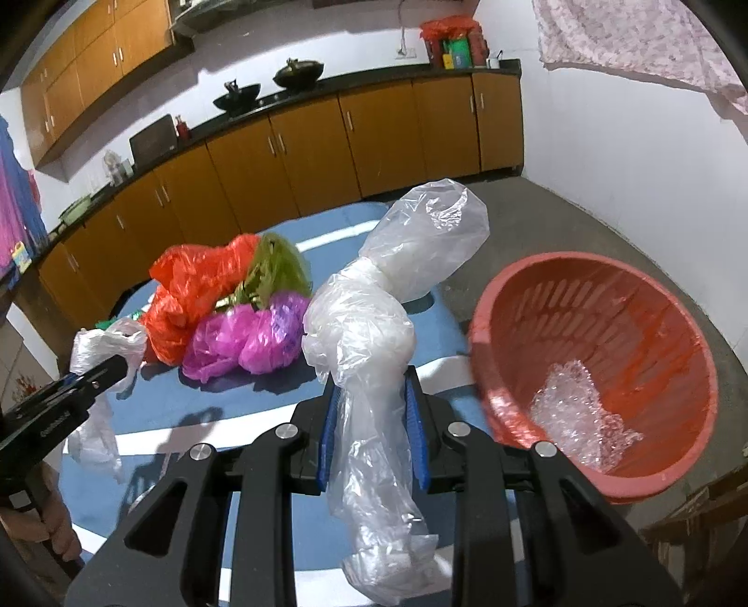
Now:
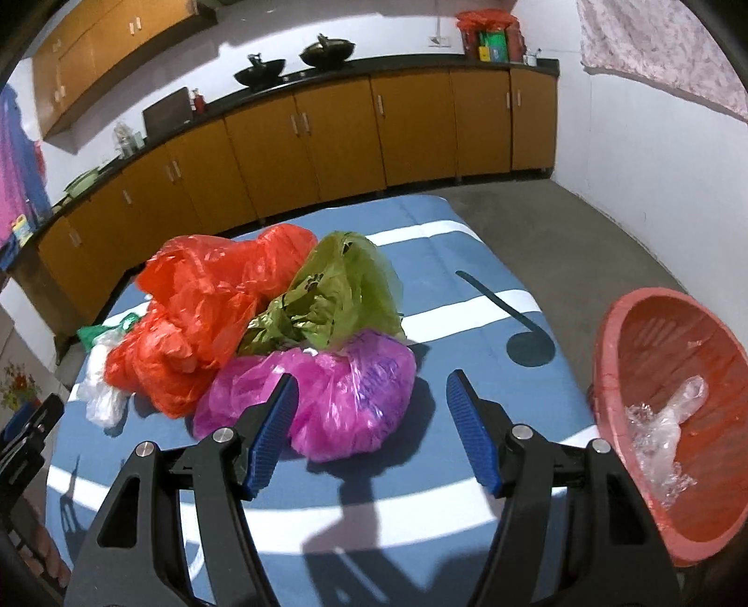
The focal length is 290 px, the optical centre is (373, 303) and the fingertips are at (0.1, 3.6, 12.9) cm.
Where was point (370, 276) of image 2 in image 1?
[288, 260]
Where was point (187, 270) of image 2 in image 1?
[181, 263]
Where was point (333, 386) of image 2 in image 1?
[261, 322]
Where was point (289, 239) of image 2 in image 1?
[249, 244]
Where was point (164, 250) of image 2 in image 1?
[165, 255]
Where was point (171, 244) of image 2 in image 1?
[169, 251]
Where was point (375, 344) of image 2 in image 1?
[286, 296]
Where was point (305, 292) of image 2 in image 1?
[254, 276]
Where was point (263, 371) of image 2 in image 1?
[223, 319]
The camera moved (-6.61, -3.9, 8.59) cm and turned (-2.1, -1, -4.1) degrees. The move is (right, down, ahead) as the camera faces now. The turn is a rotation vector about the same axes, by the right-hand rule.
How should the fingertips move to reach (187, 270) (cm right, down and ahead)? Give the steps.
Match in image 1: (181, 263)
Lens distortion: too large to triangulate
Depth ~ 13.5 cm
Right of the camera ~ -10.3 cm
Down from the camera ~ -1.9 cm
From the fingertips = (right, down, depth) - fingertips = (-10.3, -1.9, 13.5) - (0.1, 3.6, 12.9) = (-10.4, -5.5, 0.6) cm
If I closed now, would that point be between the fingertips? no
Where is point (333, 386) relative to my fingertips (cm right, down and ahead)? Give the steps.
Match in image 1: (261, 322)
Lens distortion: small
Corrected for the turn = (261, 322) rotated by (2.1, 1, 4.1) degrees = (266, 303)
Parallax in y = 303 - 386 = -83 px
Pixels from centre = 303 - 303 = 0 px
Depth = (focal length * move down - pixels from centre * move ahead) / parallax = (290 * (-3.9) - 0 * 8.59) / (-83) = (-1131 - 0) / (-83) = -1131 / (-83) = 13.6 cm
Right of the camera ~ -2.0 cm
Down from the camera ~ 4.0 cm
From the fingertips = (right, down, depth) - fingertips = (-2.0, 4.0, 13.6) - (0.1, 3.6, 12.9) = (-2.1, 0.4, 0.7) cm
If I closed now, would that point be between the fingertips? maybe
